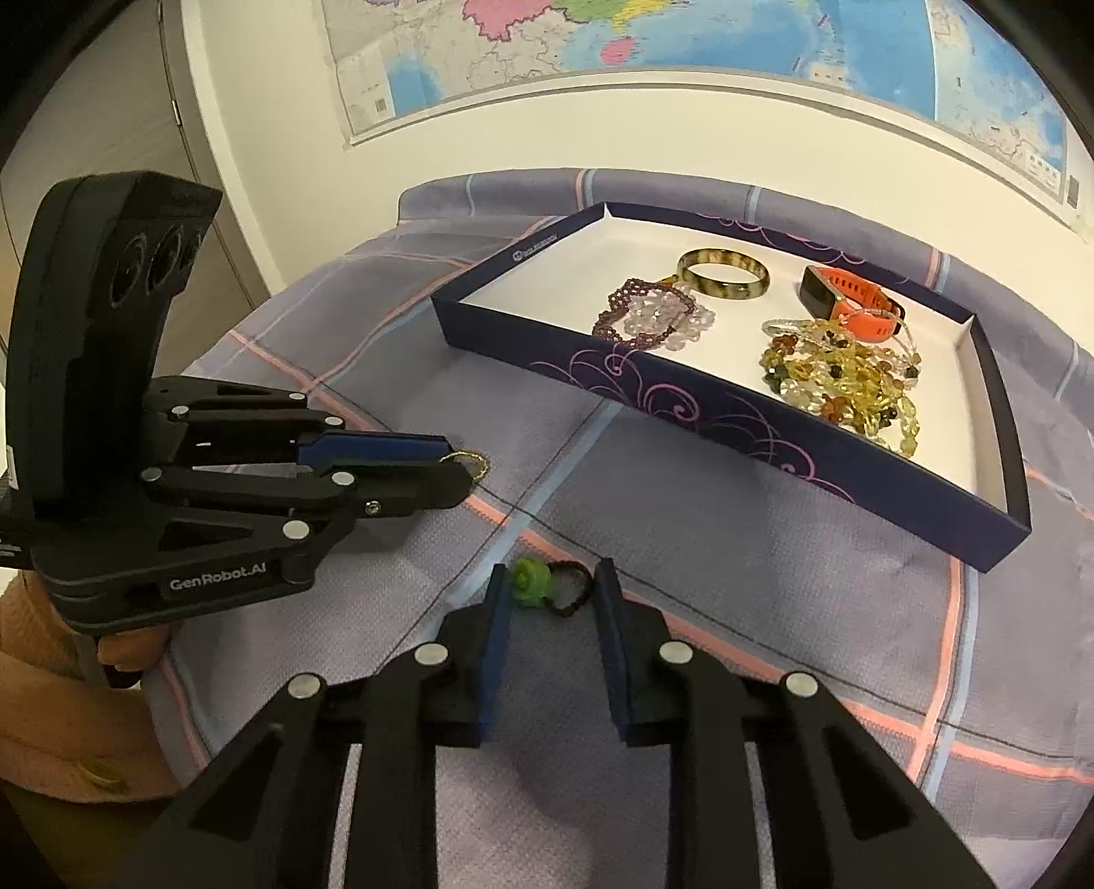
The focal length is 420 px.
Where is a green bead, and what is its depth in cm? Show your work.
Location: (530, 575)
Opposite edges: (531, 558), (531, 606)
Apparent size = 606 - 558 = 48 px
Physical size: about 1.5 cm
Distance = focal length * physical size / apparent size = 420 * 1.5 / 48 = 13.1 cm
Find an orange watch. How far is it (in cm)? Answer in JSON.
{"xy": [833, 295], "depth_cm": 17.5}
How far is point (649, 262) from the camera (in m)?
0.257
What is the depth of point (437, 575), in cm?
13.7
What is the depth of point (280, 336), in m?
0.290
